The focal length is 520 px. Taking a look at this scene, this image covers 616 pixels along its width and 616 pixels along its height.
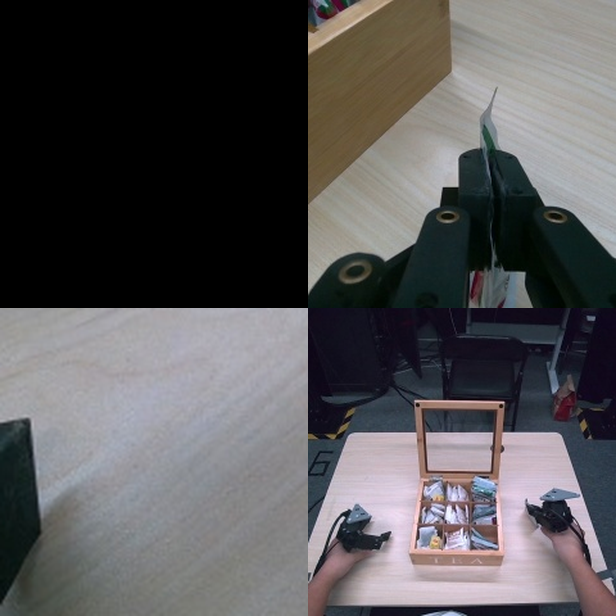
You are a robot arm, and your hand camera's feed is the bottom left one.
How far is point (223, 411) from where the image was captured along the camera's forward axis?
0.115 metres

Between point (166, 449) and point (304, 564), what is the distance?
1.46 inches

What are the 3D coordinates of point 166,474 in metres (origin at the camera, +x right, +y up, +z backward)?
(0.003, -0.002, -0.110)

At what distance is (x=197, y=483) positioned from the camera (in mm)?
109

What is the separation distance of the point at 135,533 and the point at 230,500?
0.021 metres

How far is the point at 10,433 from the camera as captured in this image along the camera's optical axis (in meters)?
0.077

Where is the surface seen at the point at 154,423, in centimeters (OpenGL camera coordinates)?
(0.0, 0.9, -11.5)

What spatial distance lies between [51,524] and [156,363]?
44 millimetres

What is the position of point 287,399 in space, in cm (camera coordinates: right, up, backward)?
(3.1, 1.4, -11.6)

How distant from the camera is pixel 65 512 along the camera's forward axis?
108 millimetres

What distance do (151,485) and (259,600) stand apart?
0.031 m

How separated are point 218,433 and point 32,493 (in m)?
0.043

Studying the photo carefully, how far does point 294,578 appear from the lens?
0.099m

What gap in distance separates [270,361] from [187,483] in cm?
3.7

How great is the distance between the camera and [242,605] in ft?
0.322

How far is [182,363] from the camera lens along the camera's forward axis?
12.1cm

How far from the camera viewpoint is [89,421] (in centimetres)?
11.6

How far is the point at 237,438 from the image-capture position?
11.2 cm
